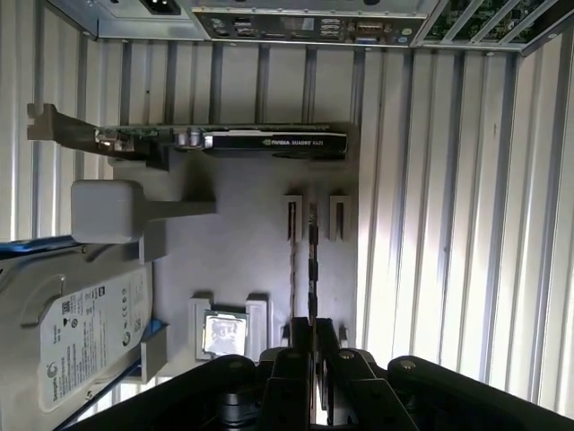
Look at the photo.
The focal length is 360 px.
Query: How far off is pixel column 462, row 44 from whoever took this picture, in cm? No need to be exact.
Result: 26 cm
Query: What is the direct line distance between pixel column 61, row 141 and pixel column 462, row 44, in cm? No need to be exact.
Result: 27 cm
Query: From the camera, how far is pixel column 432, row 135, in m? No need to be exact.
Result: 0.28 m
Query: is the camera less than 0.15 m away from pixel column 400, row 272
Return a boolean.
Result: false
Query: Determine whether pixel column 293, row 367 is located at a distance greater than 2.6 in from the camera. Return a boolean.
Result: true
